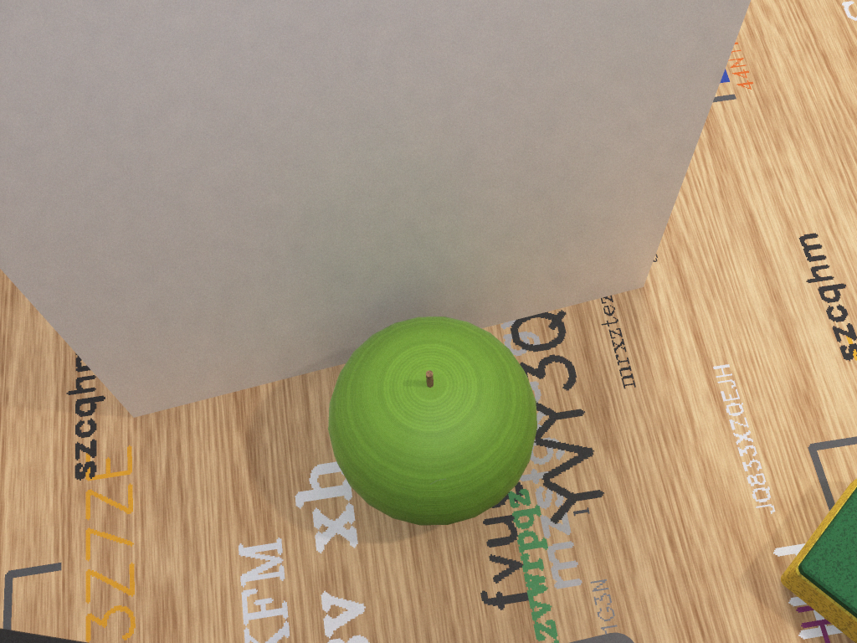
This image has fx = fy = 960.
**Tell me if pixel [336, 333] is nearer to the camera than 20 cm.**
no

**Which is the closer of the two, pixel [733, 58] or pixel [794, 587]?**
pixel [794, 587]

**Compute the depth of pixel [637, 122] in camera coordinates. [centimeters] Just the number.**
32.5

**How far does pixel [132, 372] lie from the point of view of this shot? [centimeters] Just the number.**
38.8

**Looking at this photo, what's the depth of pixel [752, 546]? [centimeters] Just the number.**
39.5

